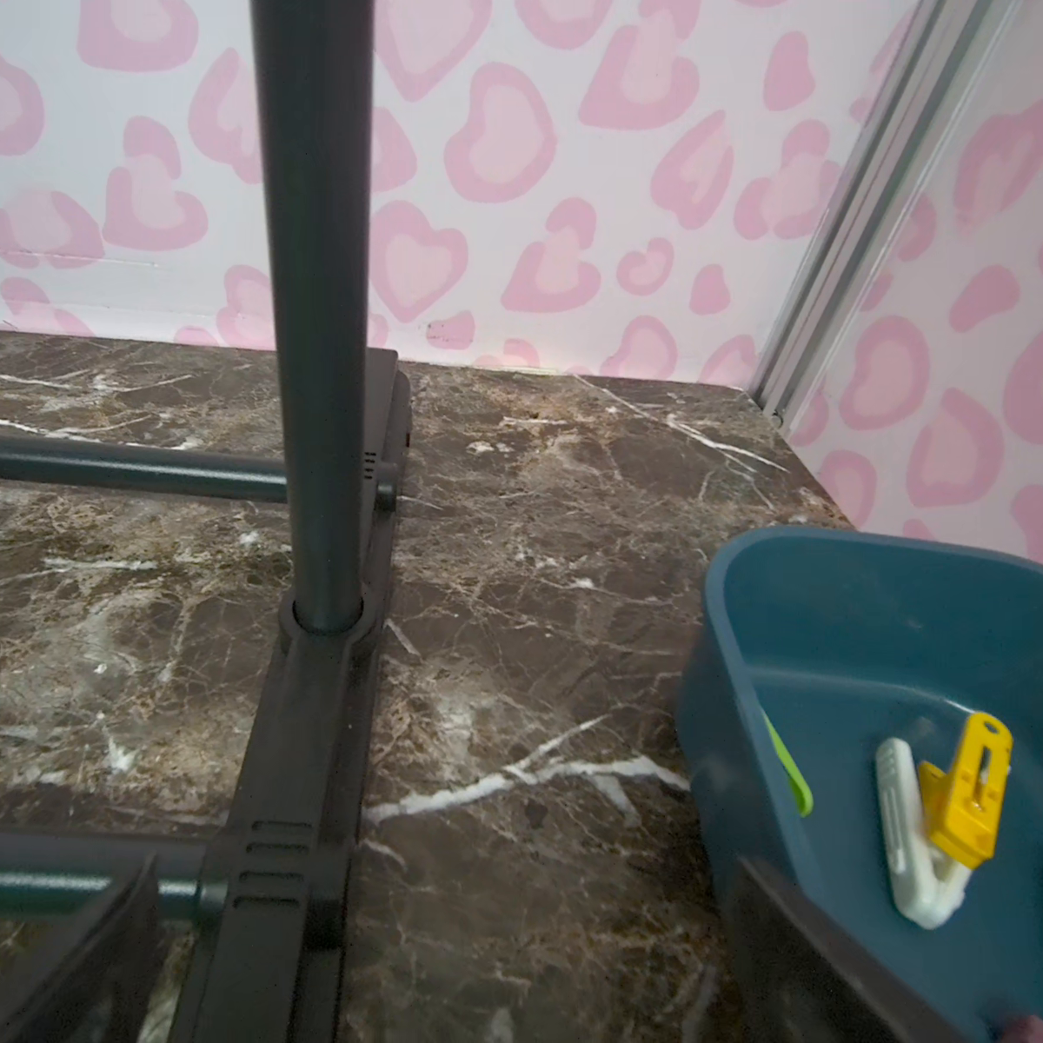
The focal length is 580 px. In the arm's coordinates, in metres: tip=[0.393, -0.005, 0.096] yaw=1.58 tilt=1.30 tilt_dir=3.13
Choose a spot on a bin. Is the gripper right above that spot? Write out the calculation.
Bin: pixel (879, 587)
Spot straight below the gripper: (420, 996)
Error right in the image ~ 0.168 m
Error up in the image ~ 0.113 m
Image right, in the arm's axes = (cos(yaw), sin(yaw)) = (cos(1.58), sin(1.58)) = (-0.009, 1.000)
Image up, in the arm's axes = (-sin(yaw), cos(yaw)) = (-1.000, -0.009)
Move = error right * image right + error up * image up = 0.168 * (-0.009, 1.000) + 0.113 * (-1.000, -0.009) = (-0.115, 0.167) m
Goal = tip + move = (0.393, -0.005) + (-0.115, 0.167) = (0.278, 0.162) m
Distance to move = sqrt((-0.115)**2 + 0.167**2) = 0.203 m
Lined up (within 0.02 m)? 0.203 >= 0.02, so no
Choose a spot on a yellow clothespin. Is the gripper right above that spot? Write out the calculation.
Yellow clothespin: pixel (965, 793)
Spot straight below the gripper: (420, 996)
Error right in the image ~ 0.168 m
Error up in the image ~ 0.046 m
Image right, in the arm's axes = (cos(yaw), sin(yaw)) = (cos(1.58), sin(1.58)) = (-0.009, 1.000)
Image up, in the arm's axes = (-sin(yaw), cos(yaw)) = (-1.000, -0.009)
Move = error right * image right + error up * image up = 0.168 * (-0.009, 1.000) + 0.046 * (-1.000, -0.009) = (-0.048, 0.168) m
Goal = tip + move = (0.393, -0.005) + (-0.048, 0.168) = (0.345, 0.163) m
Distance to move = sqrt((-0.048)**2 + 0.168**2) = 0.175 m
Lined up (within 0.02 m)? 0.175 >= 0.02, so no
